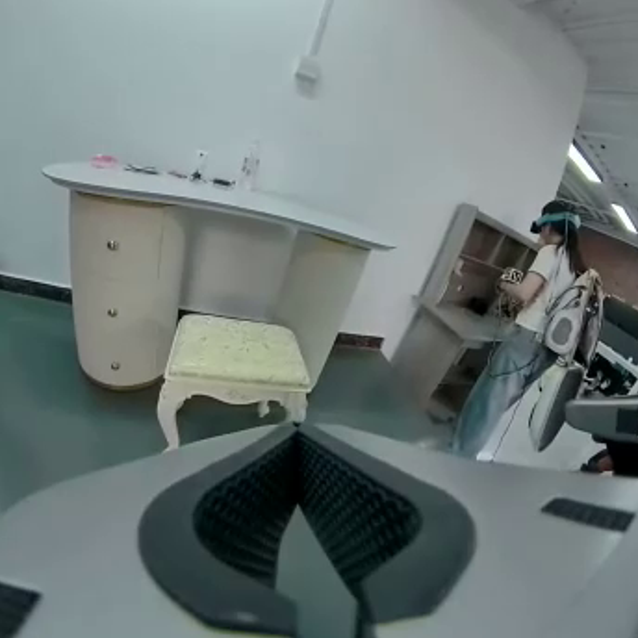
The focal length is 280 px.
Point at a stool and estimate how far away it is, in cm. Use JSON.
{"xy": [229, 360], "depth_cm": 63.7}
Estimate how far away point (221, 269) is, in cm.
131.4
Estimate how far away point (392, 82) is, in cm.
105.4
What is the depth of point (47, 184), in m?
0.962
